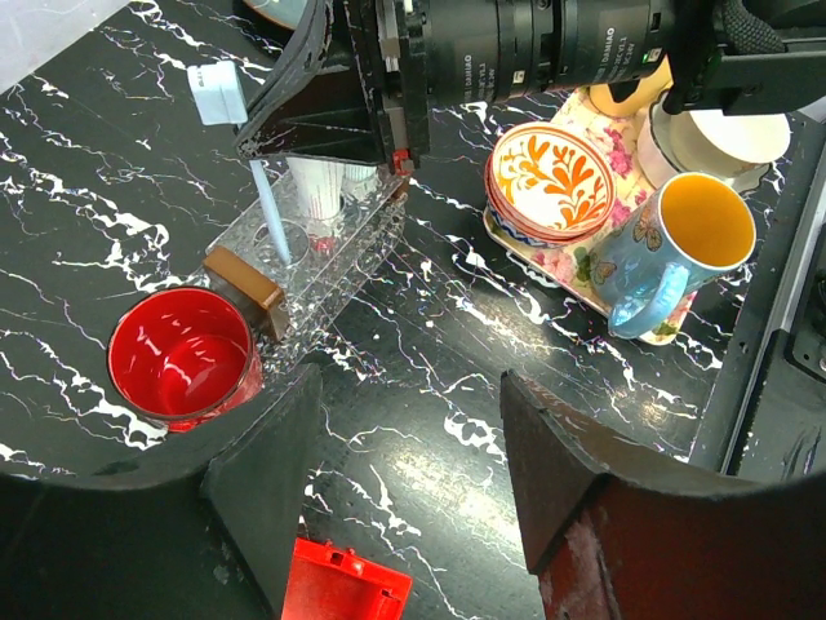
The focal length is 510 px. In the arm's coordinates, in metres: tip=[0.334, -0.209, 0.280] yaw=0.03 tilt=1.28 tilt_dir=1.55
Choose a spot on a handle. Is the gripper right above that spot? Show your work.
Handle: pixel (635, 315)
Spot straight below the gripper: (360, 474)
Error right in the image ≈ 0.208 m
Error up in the image ≈ 0.117 m
Image right, in the arm's axes = (cos(yaw), sin(yaw)) = (cos(0.03), sin(0.03)) = (1.000, 0.030)
Image up, in the arm's axes = (-sin(yaw), cos(yaw)) = (-0.030, 1.000)
Move = error right × image right + error up × image up = 0.208 × (1.000, 0.030) + 0.117 × (-0.030, 1.000) = (0.204, 0.123) m
New position = tip + move = (0.334, -0.209) + (0.204, 0.123) = (0.538, -0.086) m
Distance to move = √(0.204² + 0.123²) = 0.238 m
Lined up (within 0.02 m)? 0.238 ≥ 0.02, so no
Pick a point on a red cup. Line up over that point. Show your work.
Red cup: pixel (185, 362)
Spot straight below the gripper: (360, 474)
Error right in the image ≈ -0.141 m
Error up in the image ≈ 0.079 m
Image right, in the arm's axes = (cos(yaw), sin(yaw)) = (cos(0.03), sin(0.03)) = (1.000, 0.030)
Image up, in the arm's axes = (-sin(yaw), cos(yaw)) = (-0.030, 1.000)
Move = error right × image right + error up × image up = -0.141 × (1.000, 0.030) + 0.079 × (-0.030, 1.000) = (-0.143, 0.075) m
New position = tip + move = (0.334, -0.209) + (-0.143, 0.075) = (0.191, -0.134) m
Distance to move = √((-0.143)² + 0.075²) = 0.161 m
Lined up before moving (within 0.02 m)? 0.161 ≥ 0.02, so no
